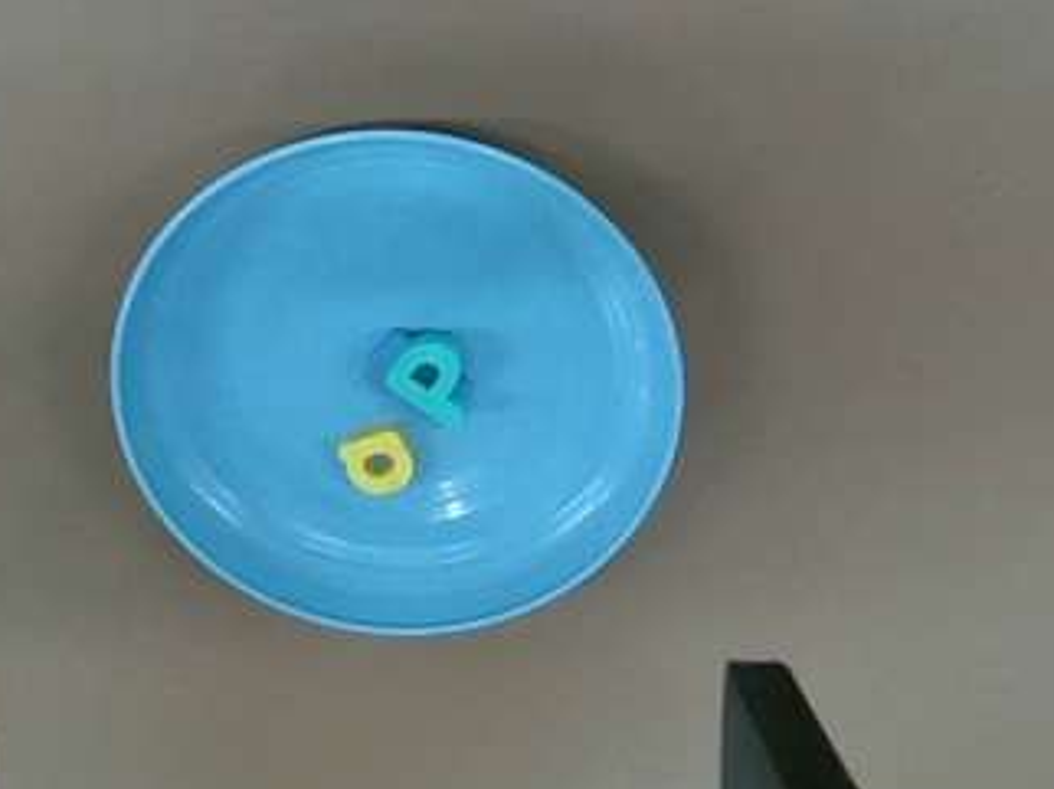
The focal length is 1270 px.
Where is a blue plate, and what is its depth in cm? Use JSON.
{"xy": [342, 243], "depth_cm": 43.8}
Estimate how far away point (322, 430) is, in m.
0.46
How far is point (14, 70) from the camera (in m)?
0.43
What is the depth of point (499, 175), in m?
0.42
